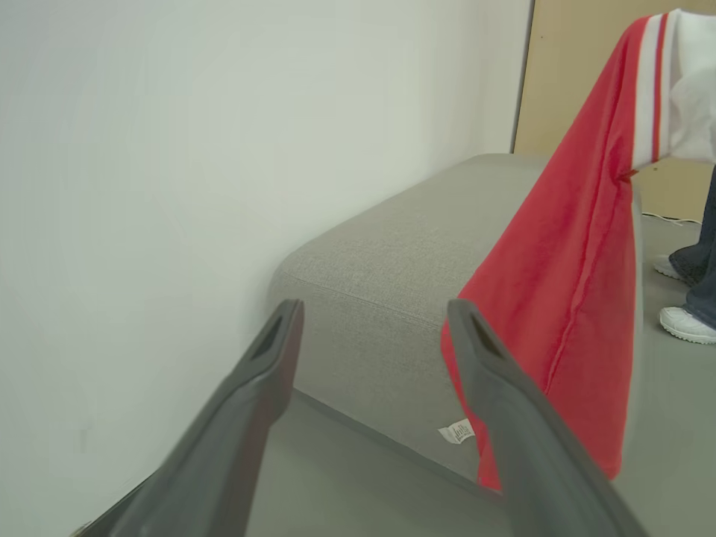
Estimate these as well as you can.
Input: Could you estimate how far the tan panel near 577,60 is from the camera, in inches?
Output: It's about 57.7 in away.
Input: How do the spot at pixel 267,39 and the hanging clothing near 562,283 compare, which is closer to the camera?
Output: The hanging clothing near 562,283, I think.
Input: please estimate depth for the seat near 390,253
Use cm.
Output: Maybe 56.6 cm.
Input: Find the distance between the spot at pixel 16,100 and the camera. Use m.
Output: I'd say 0.355 m.
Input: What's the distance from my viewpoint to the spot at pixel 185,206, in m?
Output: 0.526 m, roughly.
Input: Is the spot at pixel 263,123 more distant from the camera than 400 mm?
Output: Yes.
